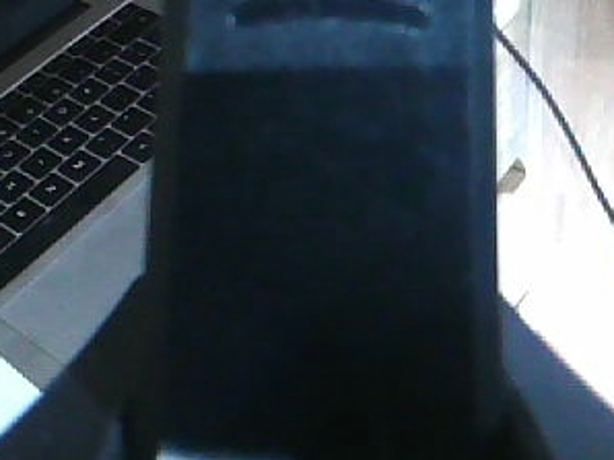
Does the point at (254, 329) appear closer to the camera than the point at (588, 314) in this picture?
yes
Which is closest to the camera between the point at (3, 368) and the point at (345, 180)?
the point at (345, 180)
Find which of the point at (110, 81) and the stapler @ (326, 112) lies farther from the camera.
the point at (110, 81)
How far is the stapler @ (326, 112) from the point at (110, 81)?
505 millimeters
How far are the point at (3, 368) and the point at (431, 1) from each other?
459 millimeters
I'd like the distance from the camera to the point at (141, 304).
92 millimeters
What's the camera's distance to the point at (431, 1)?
93 millimeters
